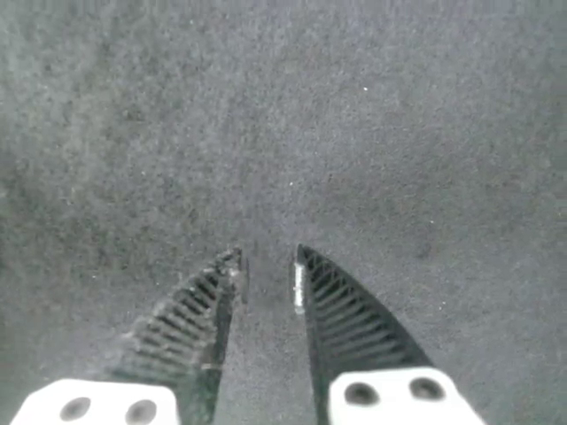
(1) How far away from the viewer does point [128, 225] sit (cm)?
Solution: 15.8cm.
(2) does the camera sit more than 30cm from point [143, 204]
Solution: No.
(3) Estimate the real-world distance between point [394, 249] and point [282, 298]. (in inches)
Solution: 2.0in.
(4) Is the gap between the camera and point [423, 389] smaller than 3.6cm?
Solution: No.
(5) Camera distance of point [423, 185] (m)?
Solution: 0.150m.
